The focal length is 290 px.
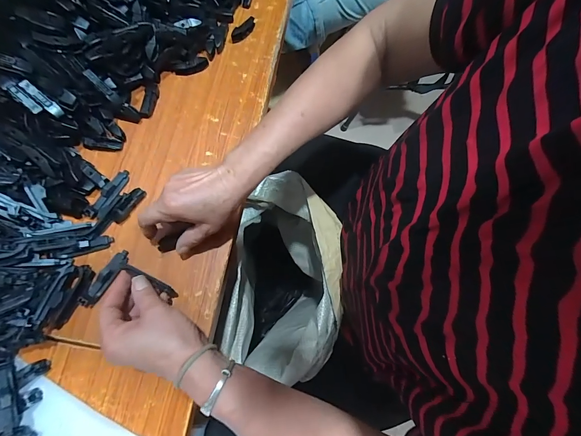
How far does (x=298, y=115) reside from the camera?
0.323 meters

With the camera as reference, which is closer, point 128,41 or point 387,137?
point 128,41

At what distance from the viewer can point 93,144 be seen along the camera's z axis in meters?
0.410

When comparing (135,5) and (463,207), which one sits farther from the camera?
(135,5)

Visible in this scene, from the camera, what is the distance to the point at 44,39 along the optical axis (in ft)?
1.172

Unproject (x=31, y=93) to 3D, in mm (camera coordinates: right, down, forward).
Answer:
(-321, -154, 357)

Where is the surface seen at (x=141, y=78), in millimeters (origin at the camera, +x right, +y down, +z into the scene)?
(-223, -209, 431)

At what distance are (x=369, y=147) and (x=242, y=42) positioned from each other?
285 mm

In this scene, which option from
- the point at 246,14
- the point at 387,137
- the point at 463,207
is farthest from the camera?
the point at 387,137

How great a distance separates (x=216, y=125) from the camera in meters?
0.435

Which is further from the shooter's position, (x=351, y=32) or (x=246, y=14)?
(x=246, y=14)

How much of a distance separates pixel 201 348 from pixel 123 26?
0.432m

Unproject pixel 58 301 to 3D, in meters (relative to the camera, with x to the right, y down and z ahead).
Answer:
(-0.276, 0.100, 0.342)

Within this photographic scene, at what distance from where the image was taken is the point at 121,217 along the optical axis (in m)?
0.389

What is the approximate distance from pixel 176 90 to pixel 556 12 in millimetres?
441

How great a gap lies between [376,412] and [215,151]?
1.414 ft

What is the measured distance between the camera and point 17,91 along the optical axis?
34.8 centimetres

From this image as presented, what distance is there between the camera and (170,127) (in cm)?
42.9

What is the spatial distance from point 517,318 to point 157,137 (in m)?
0.456

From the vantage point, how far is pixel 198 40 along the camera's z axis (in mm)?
449

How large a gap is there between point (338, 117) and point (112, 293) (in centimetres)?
32.0

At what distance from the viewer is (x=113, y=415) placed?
1.093ft

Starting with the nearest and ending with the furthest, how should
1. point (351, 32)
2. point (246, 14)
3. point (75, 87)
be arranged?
point (351, 32) < point (75, 87) < point (246, 14)
